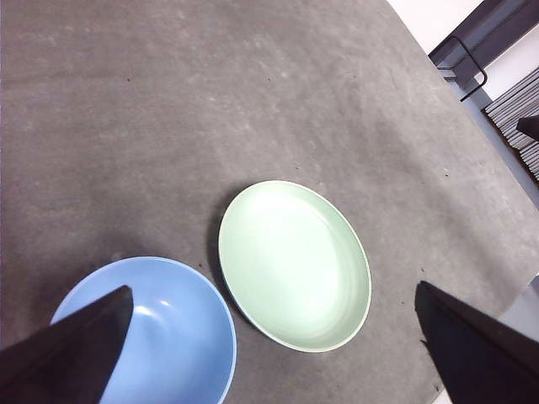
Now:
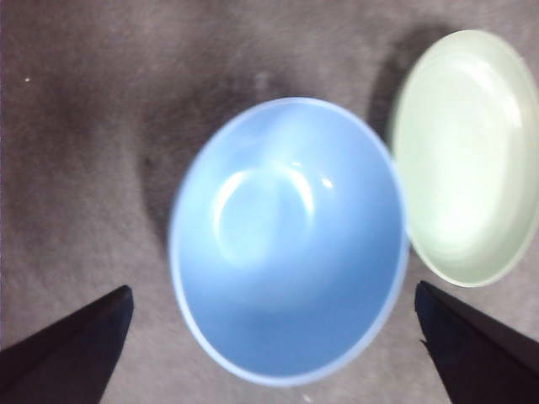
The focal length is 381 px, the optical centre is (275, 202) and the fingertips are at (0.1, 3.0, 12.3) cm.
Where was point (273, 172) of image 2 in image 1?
[133, 312]
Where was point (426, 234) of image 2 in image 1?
[286, 323]
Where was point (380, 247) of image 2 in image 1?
[219, 347]
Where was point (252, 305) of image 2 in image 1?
out of view
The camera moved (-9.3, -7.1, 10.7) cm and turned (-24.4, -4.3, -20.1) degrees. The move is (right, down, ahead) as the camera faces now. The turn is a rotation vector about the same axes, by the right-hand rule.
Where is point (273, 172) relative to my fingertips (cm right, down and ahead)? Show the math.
Same point in image 1: (133, 312)
Lens distortion: small
Corrected for the turn = (133, 312) rotated by (24.4, 4.3, 20.1) degrees = (165, 100)
Disparity in x = 165 − 273 = -108 px
Pixels from centre = 165 − 275 = -110 px
Depth = (focal length × move right − pixels from centre × move ahead) ÷ disparity = (381 × (-9.3) − (-110) × 10.7) ÷ (-108) = (-3543.3 − (-1177)) ÷ (-108) = -2366.3 ÷ (-108) = 21.9 cm
Right of the camera = (x − centre x) × depth ÷ focal length = (273 − 275) × 21.9 ÷ 381 = -0.1 cm
Down from the camera = (y − centre y) × depth ÷ focal length = (172 − 202) × 21.9 ÷ 381 = -1.7 cm
From the fingertips = (right, down, depth) − fingertips = (-0.1, -1.7, 21.9) − (0.1, 3.0, 12.3) = (-0.2, -4.7, 9.6) cm
If I closed now, would that point be between the fingertips? no
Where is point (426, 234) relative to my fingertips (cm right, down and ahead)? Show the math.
Same point in image 1: (286, 323)
Lens distortion: small
Corrected for the turn = (286, 323) rotated by (24.4, 4.3, 20.1) degrees = (301, 161)
Disparity in x = 301 − 426 = -125 px
Pixels from centre = 301 − 275 = 26 px
Depth = (focal length × move right − pixels from centre × move ahead) ÷ disparity = (381 × (-9.3) − 26 × 10.7) ÷ (-125) = (-3543.3 − 278.2) ÷ (-125) = -3821.5 ÷ (-125) = 30.6 cm
Right of the camera = (x − centre x) × depth ÷ focal length = (426 − 275) × 30.6 ÷ 381 = 12.1 cm
Down from the camera = (y − centre y) × depth ÷ focal length = (234 − 202) × 30.6 ÷ 381 = 2.6 cm
From the fingertips = (right, down, depth) − fingertips = (12.1, 2.6, 30.6) − (0.1, 3.0, 12.3) = (12.0, -0.4, 18.3) cm
If I closed now, would that point be between the fingertips? no
